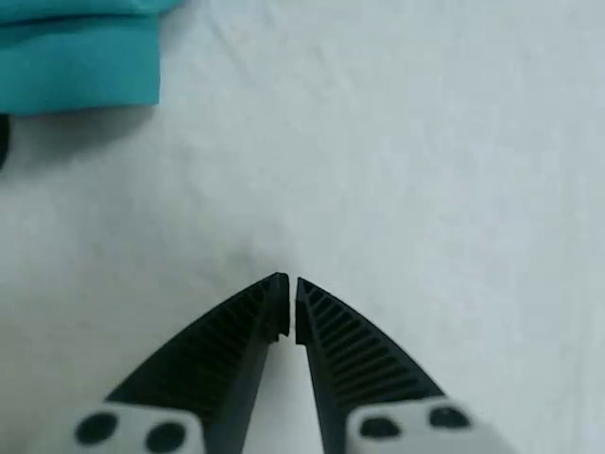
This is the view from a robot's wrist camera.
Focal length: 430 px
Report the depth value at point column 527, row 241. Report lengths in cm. 13.7 cm
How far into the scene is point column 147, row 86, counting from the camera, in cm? 13.8 cm
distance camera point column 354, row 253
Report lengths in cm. 13.7 cm
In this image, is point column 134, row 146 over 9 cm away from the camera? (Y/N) Y
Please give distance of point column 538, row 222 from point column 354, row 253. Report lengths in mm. 60 mm
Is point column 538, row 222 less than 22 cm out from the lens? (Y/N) Y
